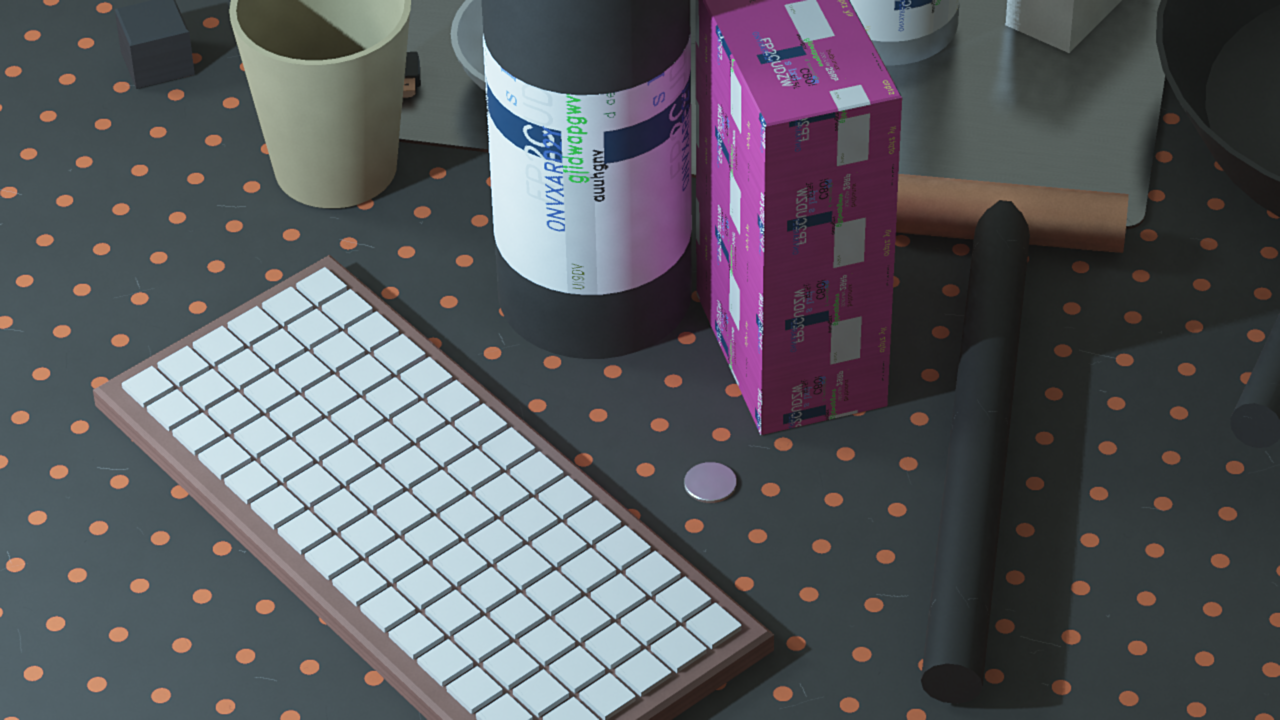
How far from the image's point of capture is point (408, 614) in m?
1.513

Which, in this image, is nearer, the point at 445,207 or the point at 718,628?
the point at 718,628

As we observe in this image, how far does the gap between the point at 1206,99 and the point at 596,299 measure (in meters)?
0.334

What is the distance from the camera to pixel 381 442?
1.580m

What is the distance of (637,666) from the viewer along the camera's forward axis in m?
1.490

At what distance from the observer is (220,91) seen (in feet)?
5.807

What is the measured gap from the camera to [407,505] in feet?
5.099

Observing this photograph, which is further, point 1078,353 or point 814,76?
point 1078,353

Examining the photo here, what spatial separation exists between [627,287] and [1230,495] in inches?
10.85

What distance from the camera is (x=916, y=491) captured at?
5.181ft

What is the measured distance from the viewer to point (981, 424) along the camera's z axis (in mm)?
1568

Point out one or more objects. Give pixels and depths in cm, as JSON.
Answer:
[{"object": "cup", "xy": [326, 102], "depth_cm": 164.9}, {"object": "box", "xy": [796, 204], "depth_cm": 151.2}]

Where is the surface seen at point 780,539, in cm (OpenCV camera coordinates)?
(6.0, 7.6, 156.1)

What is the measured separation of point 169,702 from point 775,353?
0.295 meters

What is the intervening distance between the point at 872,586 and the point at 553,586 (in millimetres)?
135

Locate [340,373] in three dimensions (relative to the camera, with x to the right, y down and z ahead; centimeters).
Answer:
(-13.1, 0.6, 161.1)

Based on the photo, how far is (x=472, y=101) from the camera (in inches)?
69.25
